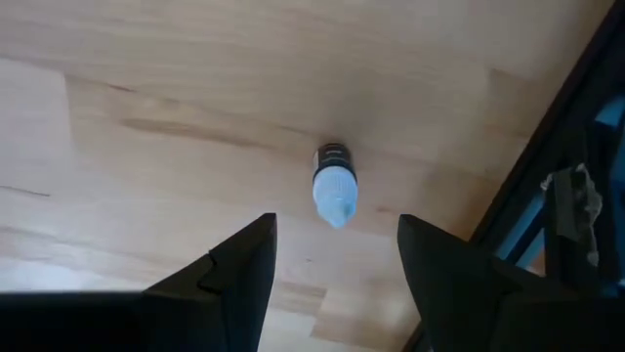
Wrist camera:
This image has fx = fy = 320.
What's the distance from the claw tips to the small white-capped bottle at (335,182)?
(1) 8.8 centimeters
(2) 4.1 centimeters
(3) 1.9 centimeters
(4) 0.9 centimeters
3
